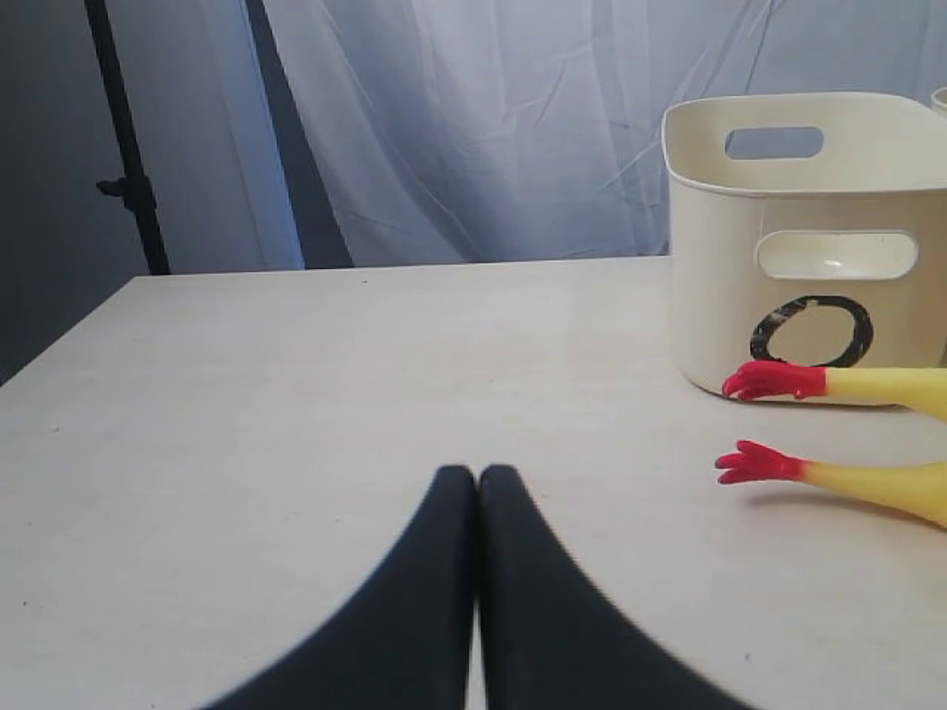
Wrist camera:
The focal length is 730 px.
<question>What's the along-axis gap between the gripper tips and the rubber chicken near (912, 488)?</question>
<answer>~199mm.</answer>
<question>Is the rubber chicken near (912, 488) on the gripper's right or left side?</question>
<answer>Right.</answer>
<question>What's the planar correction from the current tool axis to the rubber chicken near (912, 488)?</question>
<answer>208mm right / 126mm down.</answer>
